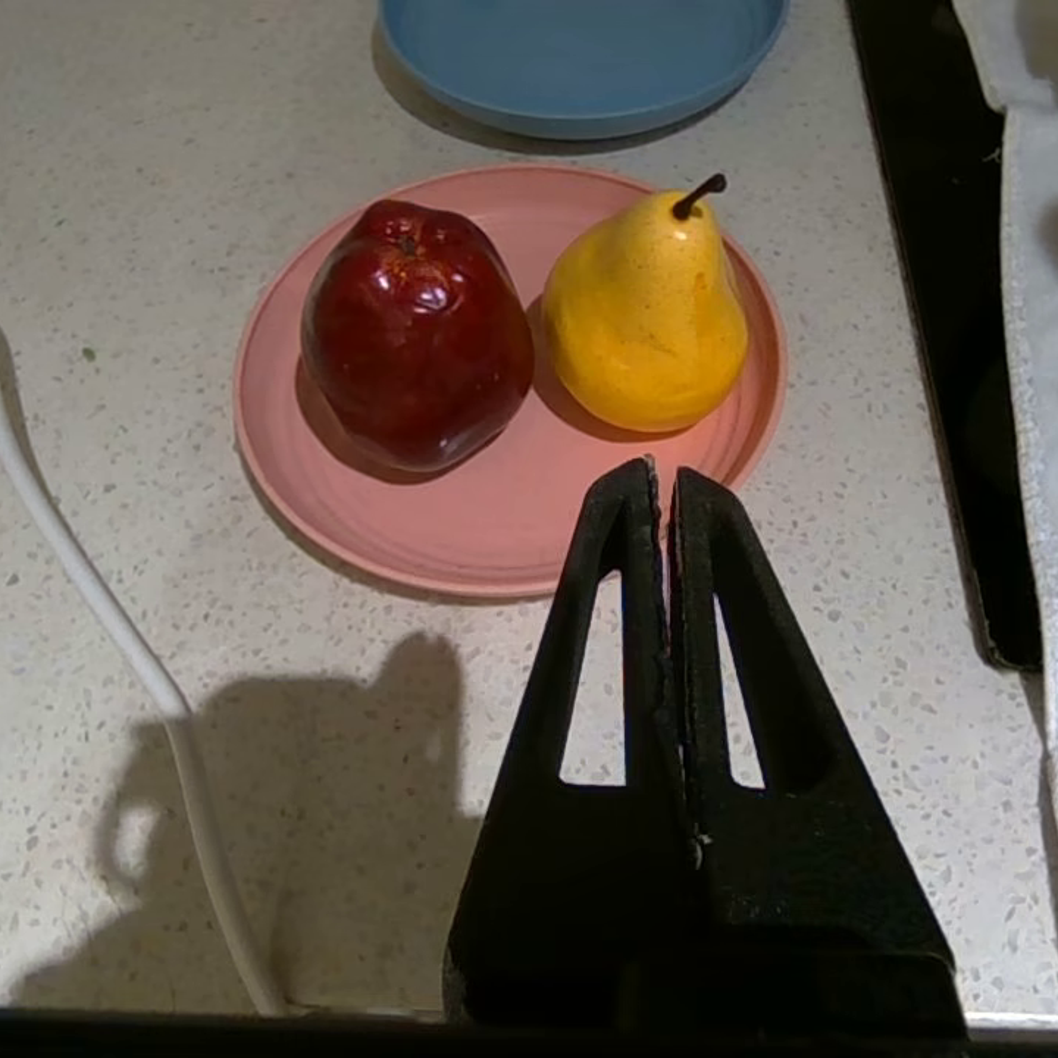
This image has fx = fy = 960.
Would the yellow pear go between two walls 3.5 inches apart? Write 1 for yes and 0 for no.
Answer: 1
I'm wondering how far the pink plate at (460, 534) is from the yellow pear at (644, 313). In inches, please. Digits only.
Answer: 3.8
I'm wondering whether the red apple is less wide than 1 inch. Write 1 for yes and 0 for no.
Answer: 0
